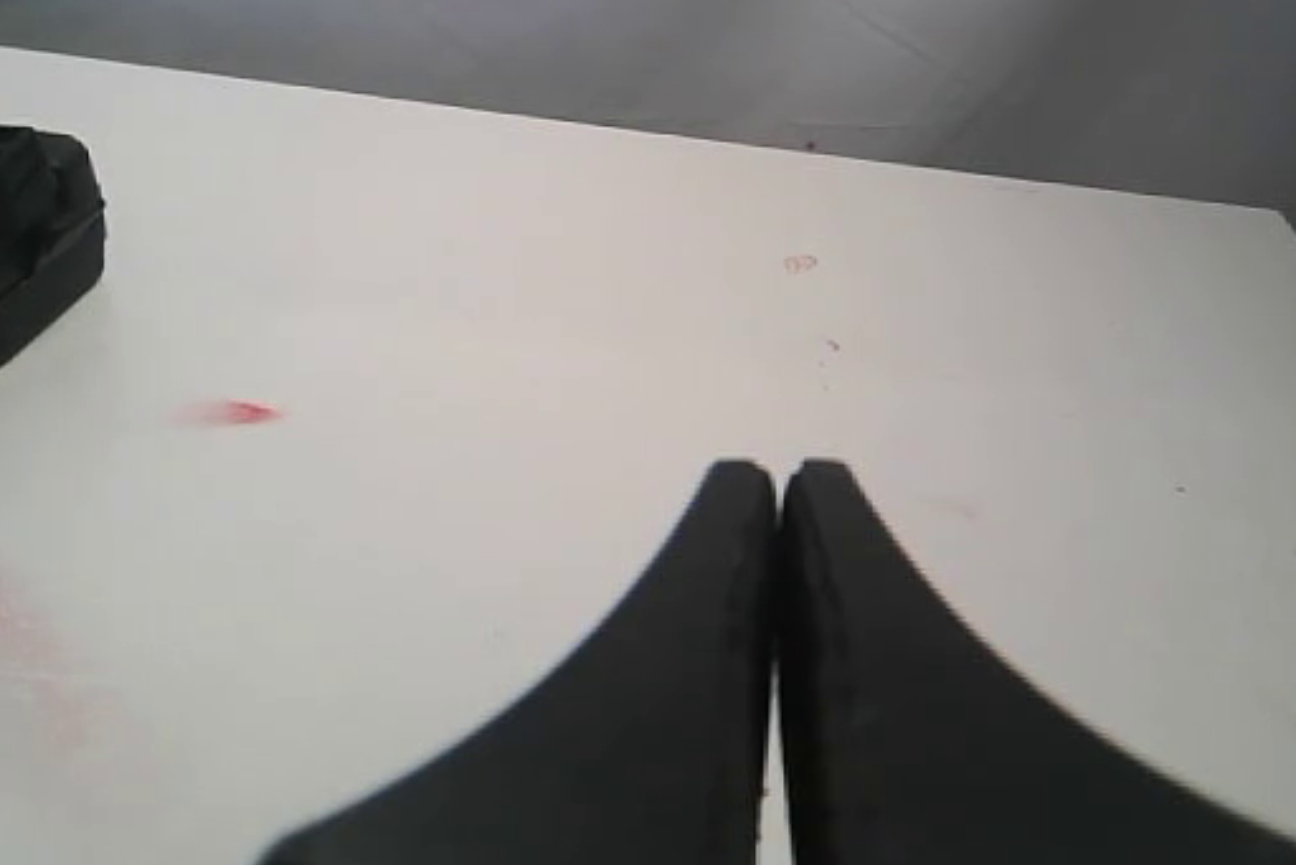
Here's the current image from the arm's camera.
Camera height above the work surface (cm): 28.3
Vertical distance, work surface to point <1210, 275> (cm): 0.0
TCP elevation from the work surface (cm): 19.6
